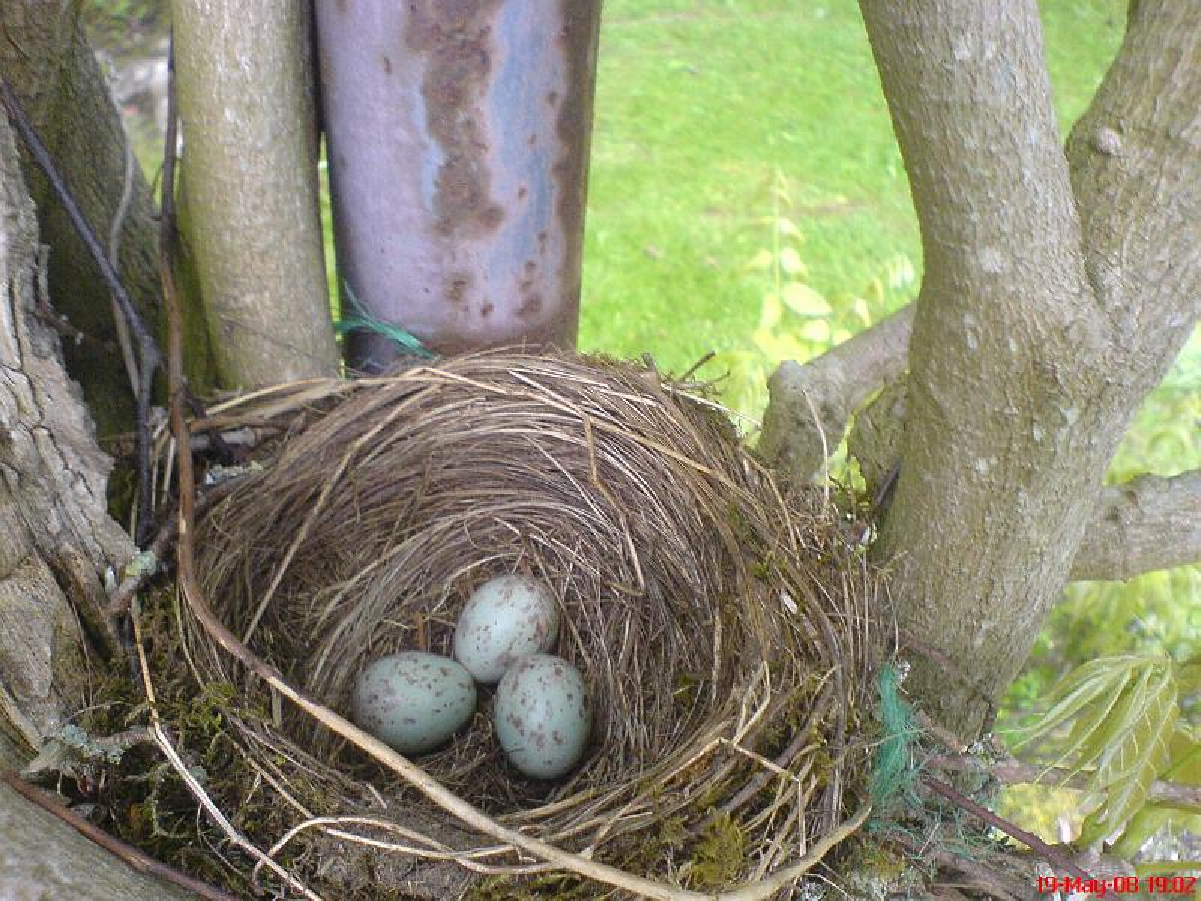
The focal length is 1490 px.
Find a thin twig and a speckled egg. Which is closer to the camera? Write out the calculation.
Thin twig: pixel (1008, 828), depth ≈ 30.5 cm
Speckled egg: pixel (413, 700), depth ≈ 40.5 cm
Comparison: 30.5 < 40.5
Answer: thin twig
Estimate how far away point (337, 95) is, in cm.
37.5
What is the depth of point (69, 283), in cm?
37.6
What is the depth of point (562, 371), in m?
0.41
